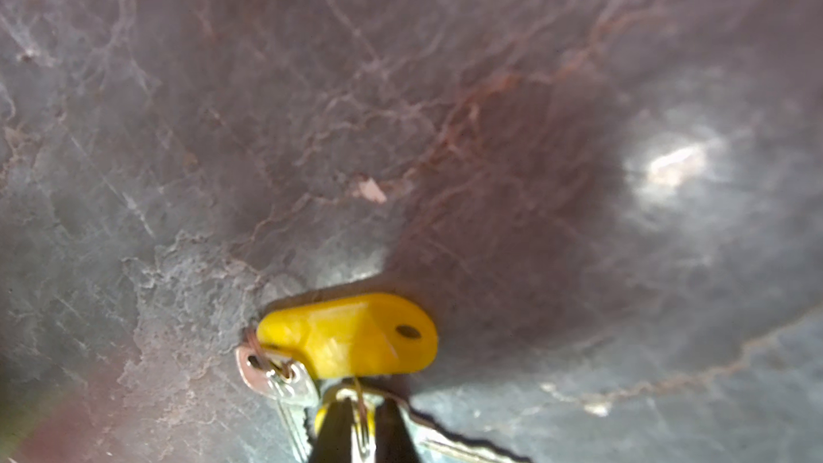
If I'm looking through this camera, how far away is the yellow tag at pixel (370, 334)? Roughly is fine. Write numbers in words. Ninety millimetres
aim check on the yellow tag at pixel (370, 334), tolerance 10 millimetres No
